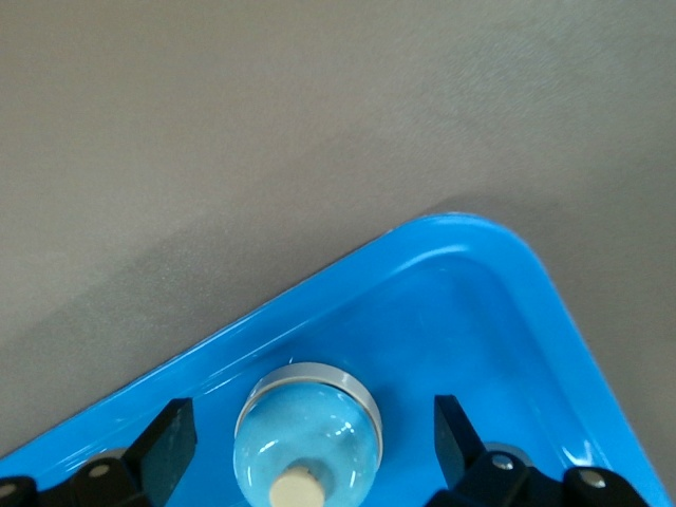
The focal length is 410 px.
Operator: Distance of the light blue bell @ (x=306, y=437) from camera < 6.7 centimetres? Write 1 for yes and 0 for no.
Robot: 0
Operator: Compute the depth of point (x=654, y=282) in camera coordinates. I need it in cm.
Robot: Approximately 17 centimetres.
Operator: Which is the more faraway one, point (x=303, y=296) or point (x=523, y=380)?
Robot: It would be point (x=523, y=380).
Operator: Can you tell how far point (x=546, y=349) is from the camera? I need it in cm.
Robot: Close to 14 centimetres.
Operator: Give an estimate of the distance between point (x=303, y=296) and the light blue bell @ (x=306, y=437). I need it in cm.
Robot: About 5 centimetres, straight-line.
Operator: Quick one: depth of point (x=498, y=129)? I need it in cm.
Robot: The camera is 16 centimetres from point (x=498, y=129).
